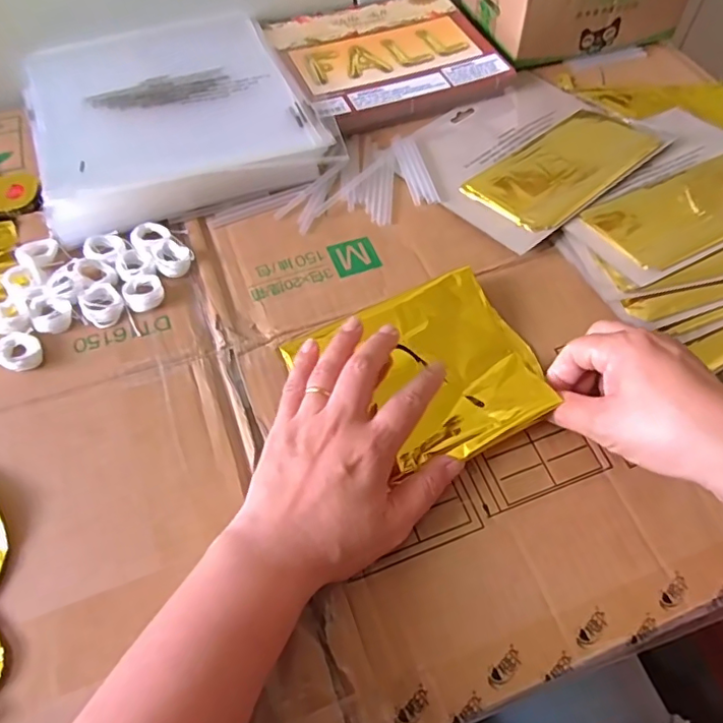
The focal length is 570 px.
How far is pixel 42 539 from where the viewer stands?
1.050ft

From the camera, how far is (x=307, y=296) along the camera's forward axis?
409mm

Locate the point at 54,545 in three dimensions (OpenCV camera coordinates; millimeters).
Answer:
(-170, 102, 319)

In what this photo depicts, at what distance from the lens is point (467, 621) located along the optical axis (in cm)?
30.2

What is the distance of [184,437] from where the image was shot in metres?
0.354

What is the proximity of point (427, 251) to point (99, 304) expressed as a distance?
23.7 cm

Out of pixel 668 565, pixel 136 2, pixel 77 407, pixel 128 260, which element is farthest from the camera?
pixel 136 2

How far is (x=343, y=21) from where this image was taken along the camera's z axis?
57.4 centimetres

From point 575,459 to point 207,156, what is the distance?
1.148 feet

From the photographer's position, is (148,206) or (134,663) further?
(148,206)

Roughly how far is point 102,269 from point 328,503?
25.6 centimetres

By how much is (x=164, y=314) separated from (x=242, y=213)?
108mm

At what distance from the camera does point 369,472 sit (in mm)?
296

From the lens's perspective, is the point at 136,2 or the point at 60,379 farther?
the point at 136,2

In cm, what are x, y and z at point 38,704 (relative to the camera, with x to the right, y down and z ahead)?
(-15.9, 16.8, 28.3)

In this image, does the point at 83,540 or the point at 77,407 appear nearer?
the point at 83,540

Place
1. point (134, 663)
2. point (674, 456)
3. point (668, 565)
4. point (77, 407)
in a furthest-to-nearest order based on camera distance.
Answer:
point (77, 407) > point (668, 565) > point (674, 456) > point (134, 663)

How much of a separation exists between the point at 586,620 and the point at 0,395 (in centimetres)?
37.7

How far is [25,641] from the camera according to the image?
0.297m

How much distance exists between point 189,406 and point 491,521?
0.650ft

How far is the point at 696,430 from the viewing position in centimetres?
27.1

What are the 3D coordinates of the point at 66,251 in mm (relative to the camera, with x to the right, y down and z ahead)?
(-222, -83, 436)

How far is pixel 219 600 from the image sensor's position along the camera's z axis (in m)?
0.255
